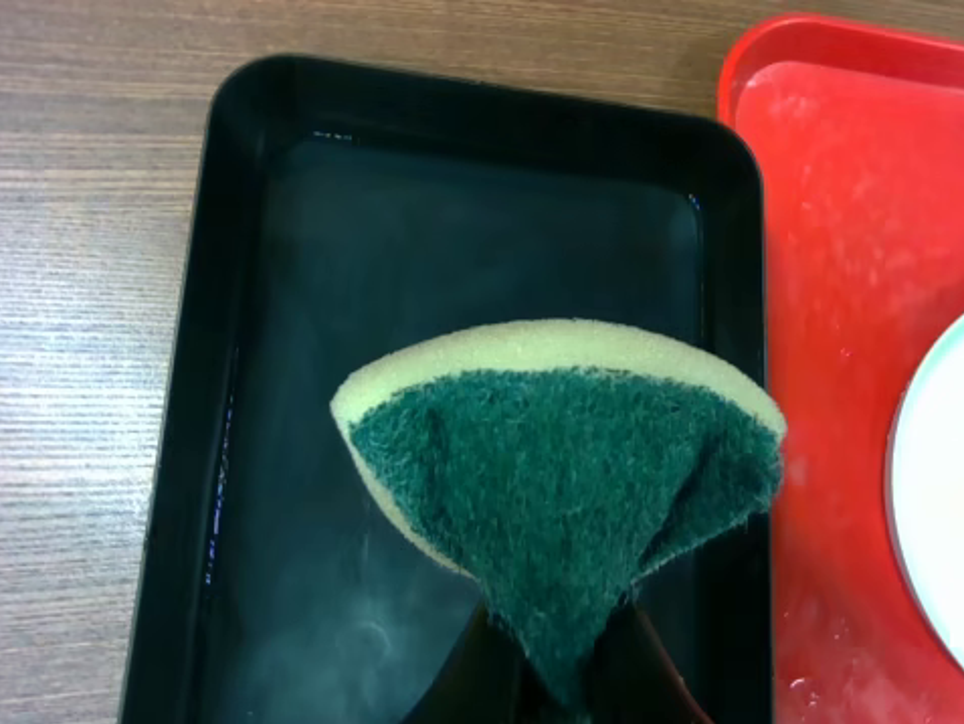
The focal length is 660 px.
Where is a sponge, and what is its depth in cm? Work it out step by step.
Pixel: (564, 443)
Endpoints: (444, 563), (668, 338)
Size in the image = sqrt((668 - 444)**2 + (563 - 338)**2) = 317 px
Real size ~ 3.8 cm
Distance = focal length * real size / size in the image = 660 * 3.8 / 317 = 7.9 cm
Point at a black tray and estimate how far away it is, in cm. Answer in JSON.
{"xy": [425, 209], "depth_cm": 24.9}
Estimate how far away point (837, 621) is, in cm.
25.4
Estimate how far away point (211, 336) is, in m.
0.20
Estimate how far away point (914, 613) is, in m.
0.26
